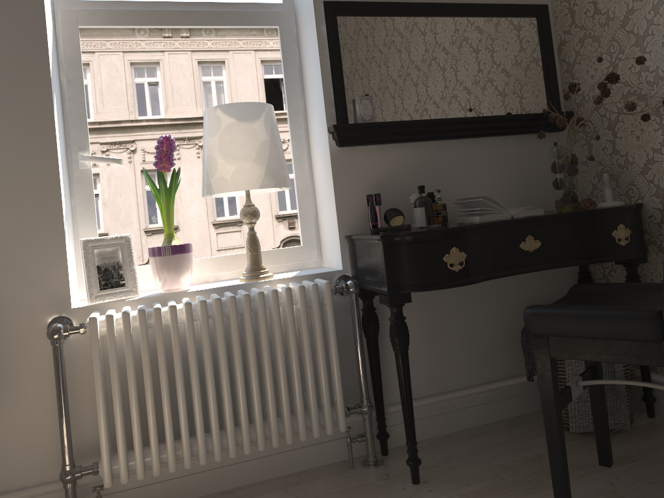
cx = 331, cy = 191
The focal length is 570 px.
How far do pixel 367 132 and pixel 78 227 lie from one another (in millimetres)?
1140

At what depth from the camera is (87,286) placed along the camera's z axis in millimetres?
1922

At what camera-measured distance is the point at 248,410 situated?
6.67ft

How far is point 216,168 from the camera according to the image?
80.5 inches

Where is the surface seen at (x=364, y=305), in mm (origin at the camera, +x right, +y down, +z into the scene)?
(120, 425, 2141)

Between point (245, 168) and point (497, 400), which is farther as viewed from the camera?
point (497, 400)

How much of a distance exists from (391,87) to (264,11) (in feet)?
2.08

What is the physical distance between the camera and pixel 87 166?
2.14m

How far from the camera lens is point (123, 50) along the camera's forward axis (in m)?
2.24

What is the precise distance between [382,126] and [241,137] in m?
0.55

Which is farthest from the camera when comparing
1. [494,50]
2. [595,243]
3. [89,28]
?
[494,50]

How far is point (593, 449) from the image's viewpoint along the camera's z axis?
78.0 inches

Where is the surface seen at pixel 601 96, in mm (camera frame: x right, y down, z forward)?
(1019, -357, 2164)

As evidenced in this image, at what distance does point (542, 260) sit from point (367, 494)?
98 centimetres

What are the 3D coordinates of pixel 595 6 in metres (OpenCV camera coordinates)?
(1.08, -0.76, 2.34)

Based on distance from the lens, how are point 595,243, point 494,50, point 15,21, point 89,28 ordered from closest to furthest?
point 15,21
point 595,243
point 89,28
point 494,50

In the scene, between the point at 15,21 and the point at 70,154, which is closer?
the point at 15,21

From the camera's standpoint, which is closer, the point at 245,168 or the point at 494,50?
the point at 245,168

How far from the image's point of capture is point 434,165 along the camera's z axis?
7.66ft

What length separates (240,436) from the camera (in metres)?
1.90

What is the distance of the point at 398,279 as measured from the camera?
6.12 feet

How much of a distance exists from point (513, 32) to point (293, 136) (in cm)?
107

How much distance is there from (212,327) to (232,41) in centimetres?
116
